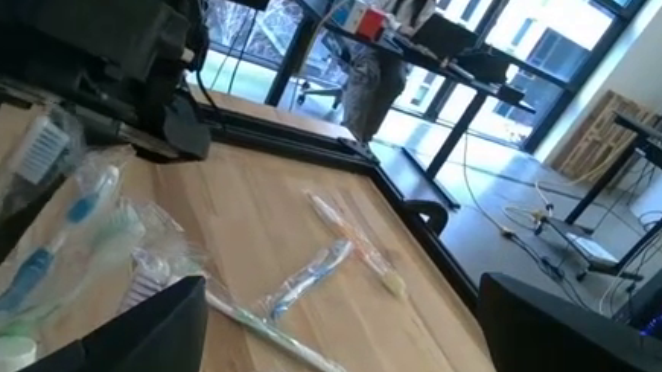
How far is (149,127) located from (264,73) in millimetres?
3204

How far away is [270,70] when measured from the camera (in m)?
3.376

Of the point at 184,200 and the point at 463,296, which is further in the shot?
the point at 463,296

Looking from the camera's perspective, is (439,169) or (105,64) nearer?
(105,64)

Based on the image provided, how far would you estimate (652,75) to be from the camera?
481.0 cm

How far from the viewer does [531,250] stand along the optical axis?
3415 millimetres

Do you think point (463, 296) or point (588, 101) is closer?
point (463, 296)

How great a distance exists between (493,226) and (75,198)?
3.516 m

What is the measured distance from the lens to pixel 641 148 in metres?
3.412

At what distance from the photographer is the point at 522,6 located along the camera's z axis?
4450 mm

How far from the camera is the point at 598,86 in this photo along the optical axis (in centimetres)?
485.7

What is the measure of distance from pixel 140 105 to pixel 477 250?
2997 mm

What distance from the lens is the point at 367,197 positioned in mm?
758

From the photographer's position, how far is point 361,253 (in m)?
0.608

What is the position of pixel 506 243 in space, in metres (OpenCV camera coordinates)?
(1.161, 0.384, 3.332)

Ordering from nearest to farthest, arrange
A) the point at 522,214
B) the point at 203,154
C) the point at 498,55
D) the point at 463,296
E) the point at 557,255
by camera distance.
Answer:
the point at 203,154, the point at 463,296, the point at 498,55, the point at 557,255, the point at 522,214

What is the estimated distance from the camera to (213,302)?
1.369 feet

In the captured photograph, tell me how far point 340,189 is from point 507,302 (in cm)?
63.9

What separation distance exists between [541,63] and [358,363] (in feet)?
16.389

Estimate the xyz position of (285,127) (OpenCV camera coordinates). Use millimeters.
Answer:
(-75, -94, 795)

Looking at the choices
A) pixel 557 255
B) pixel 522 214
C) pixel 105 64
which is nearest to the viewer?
pixel 105 64

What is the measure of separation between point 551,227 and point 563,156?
1.603 meters

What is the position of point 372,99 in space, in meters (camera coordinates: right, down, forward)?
(0.243, -0.517, 3.026)
